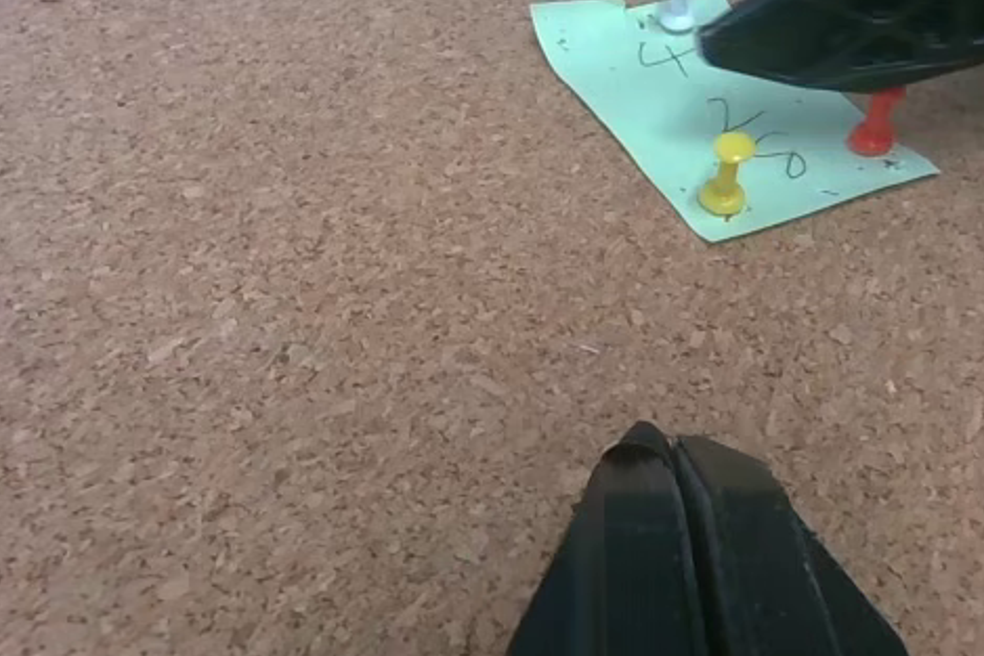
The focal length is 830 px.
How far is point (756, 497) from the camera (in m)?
0.08
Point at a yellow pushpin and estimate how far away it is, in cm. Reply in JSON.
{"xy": [722, 195], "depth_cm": 13.9}
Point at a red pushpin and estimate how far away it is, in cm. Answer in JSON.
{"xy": [871, 135], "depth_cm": 15.3}
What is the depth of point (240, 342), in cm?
11.5
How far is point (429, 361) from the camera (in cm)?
11.5
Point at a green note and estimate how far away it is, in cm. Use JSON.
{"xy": [643, 76], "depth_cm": 16.5}
